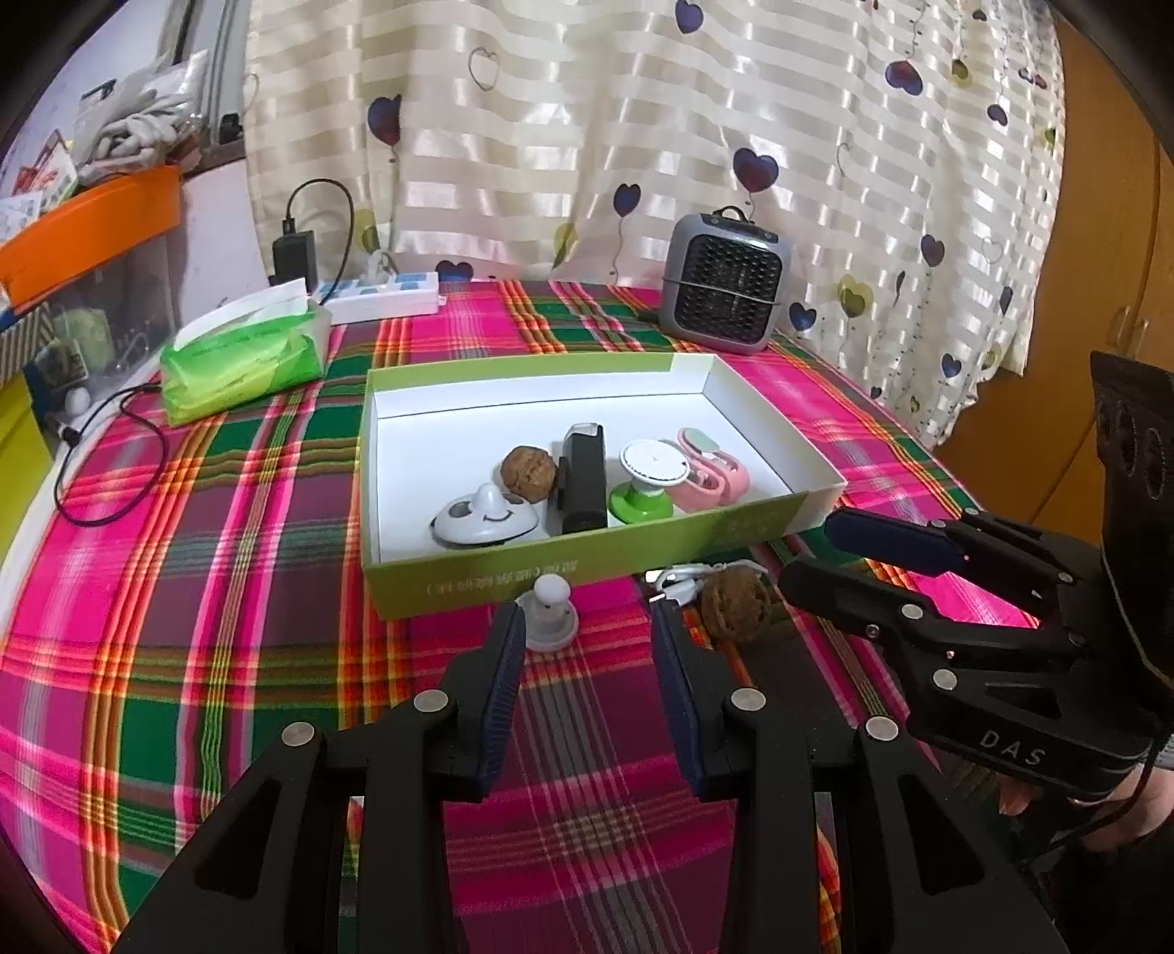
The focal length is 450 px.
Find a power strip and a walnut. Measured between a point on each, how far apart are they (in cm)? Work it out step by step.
Power strip: pixel (382, 298), depth ~ 37.1 cm
Walnut: pixel (529, 472), depth ~ 20.7 cm
Gap in the image plane ~ 24.7 cm
Depth gap = 37.1 - 20.7 = 16.4 cm
Total distance = sqrt(gap in the image plane**2 + depth gap**2) = sqrt(24.7**2 + 16.4**2) = 29.6 cm
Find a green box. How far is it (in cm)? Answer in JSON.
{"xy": [588, 567], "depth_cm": 18.1}
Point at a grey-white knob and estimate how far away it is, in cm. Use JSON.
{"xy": [547, 621], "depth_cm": 15.6}
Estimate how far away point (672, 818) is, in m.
0.123
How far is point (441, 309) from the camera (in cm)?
41.4
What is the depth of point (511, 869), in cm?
10.4
